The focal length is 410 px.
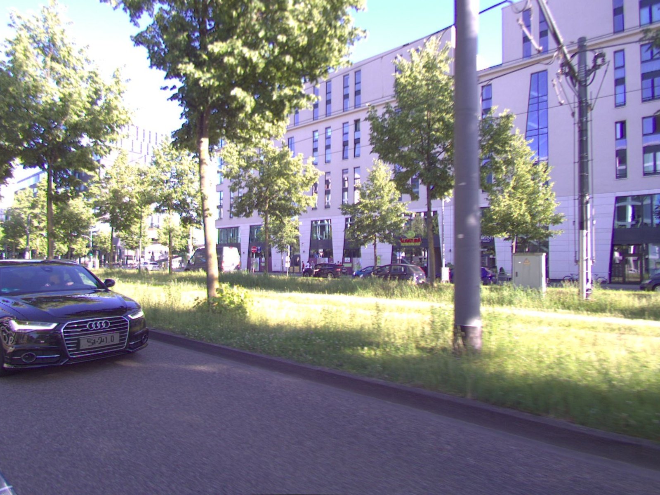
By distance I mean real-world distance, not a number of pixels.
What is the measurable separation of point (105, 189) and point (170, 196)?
11822 mm

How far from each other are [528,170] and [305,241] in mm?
32511

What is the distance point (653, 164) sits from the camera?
33.6 metres

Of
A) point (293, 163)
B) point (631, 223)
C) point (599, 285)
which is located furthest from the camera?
point (631, 223)

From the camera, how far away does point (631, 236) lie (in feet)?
112

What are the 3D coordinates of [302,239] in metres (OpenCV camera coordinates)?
(-3.65, -1.07, 54.64)

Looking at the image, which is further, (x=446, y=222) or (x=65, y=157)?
(x=446, y=222)

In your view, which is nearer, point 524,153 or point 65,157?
point 65,157

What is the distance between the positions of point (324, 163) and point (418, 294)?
3970cm

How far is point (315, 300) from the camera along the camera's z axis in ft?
43.9

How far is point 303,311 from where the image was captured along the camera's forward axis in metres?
10.2

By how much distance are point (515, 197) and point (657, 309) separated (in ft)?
53.0

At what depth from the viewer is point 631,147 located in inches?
1350

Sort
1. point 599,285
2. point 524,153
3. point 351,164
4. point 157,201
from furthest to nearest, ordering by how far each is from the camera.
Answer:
1. point 351,164
2. point 157,201
3. point 524,153
4. point 599,285

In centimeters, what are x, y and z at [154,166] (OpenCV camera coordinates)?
(-1296, -586, 2952)

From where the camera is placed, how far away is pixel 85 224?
40.9m

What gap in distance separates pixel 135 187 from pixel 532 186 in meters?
30.5

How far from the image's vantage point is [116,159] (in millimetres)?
35384

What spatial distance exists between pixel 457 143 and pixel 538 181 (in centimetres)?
2388

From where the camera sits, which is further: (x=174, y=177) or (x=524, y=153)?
(x=174, y=177)

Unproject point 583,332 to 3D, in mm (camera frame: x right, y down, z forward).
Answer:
(4614, 1515, 7923)

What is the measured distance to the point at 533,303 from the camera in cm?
1273

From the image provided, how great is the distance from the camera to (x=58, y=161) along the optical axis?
1404cm
